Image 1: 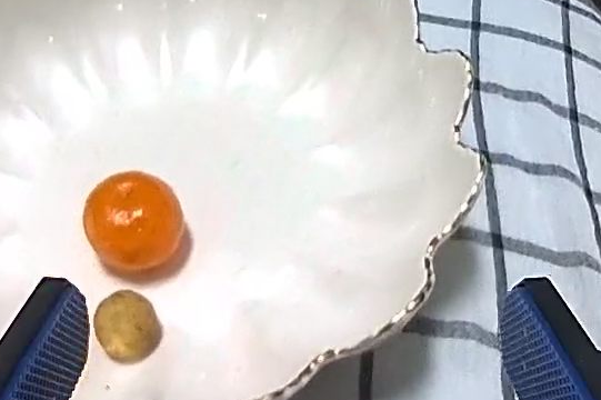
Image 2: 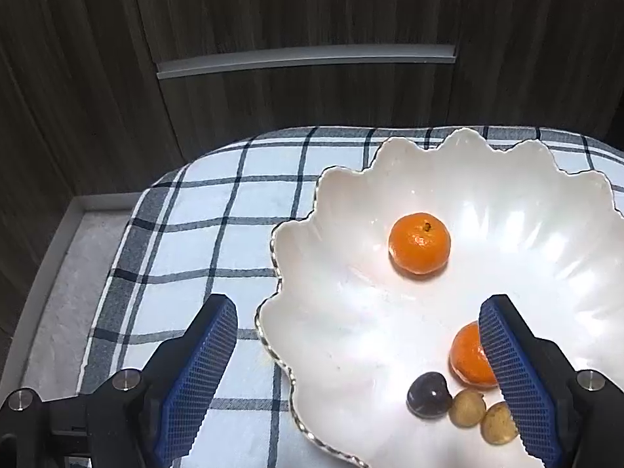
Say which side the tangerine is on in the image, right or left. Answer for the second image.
right
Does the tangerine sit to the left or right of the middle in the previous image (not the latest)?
left
